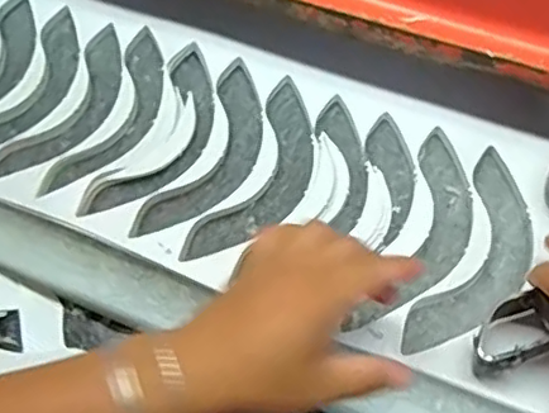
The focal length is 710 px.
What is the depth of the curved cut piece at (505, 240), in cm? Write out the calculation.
Opposite edges: (496, 151), (403, 354)
True size ≈ 15.7 cm
Size in pixels = sqrt((496 - 403)^2 + (354 - 151)^2) = 223 px
Depth = focal length * true size / size in pixels = 710 * 15.7 / 223 = 50.0 cm
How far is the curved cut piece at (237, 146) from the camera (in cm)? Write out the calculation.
Opposite edges: (238, 61), (133, 235)
True size ≈ 15.6 cm
Size in pixels = sqrt((238 - 133)^2 + (235 - 61)^2) = 203 px
Depth = focal length * true size / size in pixels = 710 * 15.6 / 203 = 54.6 cm
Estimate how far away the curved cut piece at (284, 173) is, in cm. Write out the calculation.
Opposite edges: (289, 78), (182, 260)
True size ≈ 16.1 cm
Size in pixels = sqrt((289 - 182)^2 + (260 - 78)^2) = 211 px
Depth = focal length * true size / size in pixels = 710 * 16.1 / 211 = 54.2 cm
